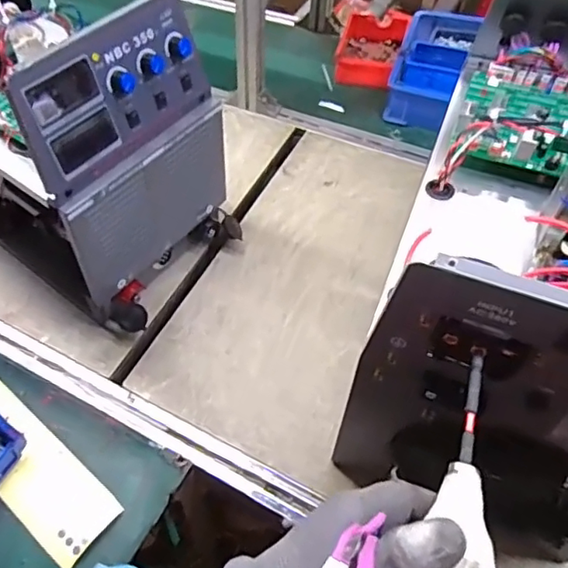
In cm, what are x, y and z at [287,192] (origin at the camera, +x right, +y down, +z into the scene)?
(0.2, -16.0, 96.1)

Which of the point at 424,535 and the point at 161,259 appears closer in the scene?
the point at 424,535

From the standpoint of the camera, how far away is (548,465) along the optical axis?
0.586 m

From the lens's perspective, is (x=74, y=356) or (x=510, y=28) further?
(x=74, y=356)

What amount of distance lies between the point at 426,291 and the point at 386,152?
2.227 ft

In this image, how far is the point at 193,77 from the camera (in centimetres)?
66.6

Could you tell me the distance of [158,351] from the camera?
2.540 feet

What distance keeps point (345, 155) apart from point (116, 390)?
586mm

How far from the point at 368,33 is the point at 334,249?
0.639 m

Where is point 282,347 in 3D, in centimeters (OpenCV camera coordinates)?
(-0.6, 8.5, 77.9)

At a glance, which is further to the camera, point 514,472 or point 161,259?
point 161,259

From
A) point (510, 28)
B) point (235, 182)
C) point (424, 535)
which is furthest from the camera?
point (235, 182)

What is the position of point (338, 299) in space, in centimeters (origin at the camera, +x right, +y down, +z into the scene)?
(7.5, 2.0, 81.9)

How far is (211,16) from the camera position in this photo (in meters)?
1.413

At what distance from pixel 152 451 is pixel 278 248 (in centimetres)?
36.2

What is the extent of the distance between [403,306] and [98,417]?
18.00 inches

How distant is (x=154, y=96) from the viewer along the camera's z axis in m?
0.632

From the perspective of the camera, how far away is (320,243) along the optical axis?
0.883 m

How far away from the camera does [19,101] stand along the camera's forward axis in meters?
0.503

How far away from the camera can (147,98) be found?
2.044 ft

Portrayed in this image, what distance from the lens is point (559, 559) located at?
63.9cm

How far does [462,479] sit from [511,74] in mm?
535

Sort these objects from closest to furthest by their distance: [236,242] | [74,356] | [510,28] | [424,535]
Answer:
[424,535]
[510,28]
[74,356]
[236,242]
